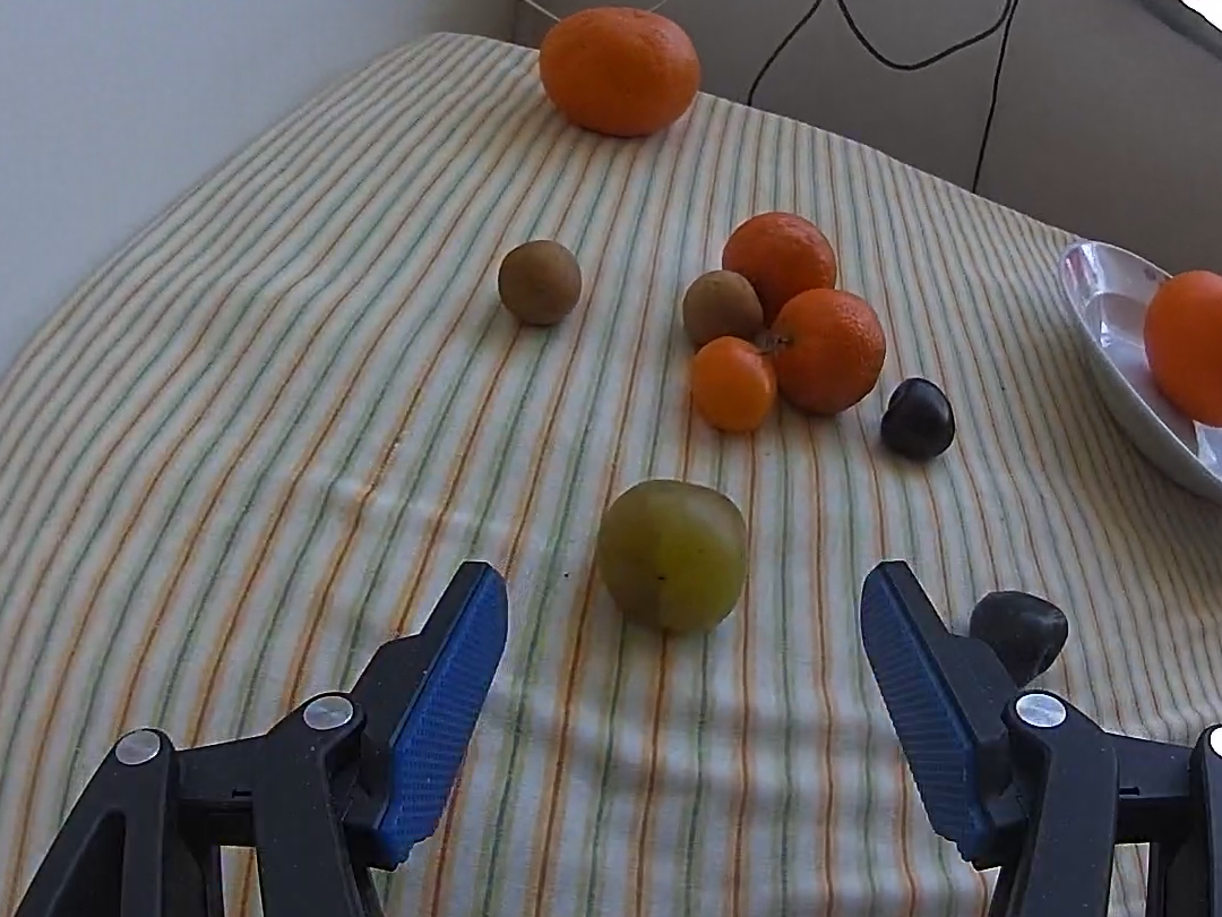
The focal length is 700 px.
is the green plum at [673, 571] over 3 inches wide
Nope.
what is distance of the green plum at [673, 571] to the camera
5.2 inches.
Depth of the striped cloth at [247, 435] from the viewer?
5.8 inches.
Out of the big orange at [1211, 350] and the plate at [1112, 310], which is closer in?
The big orange.
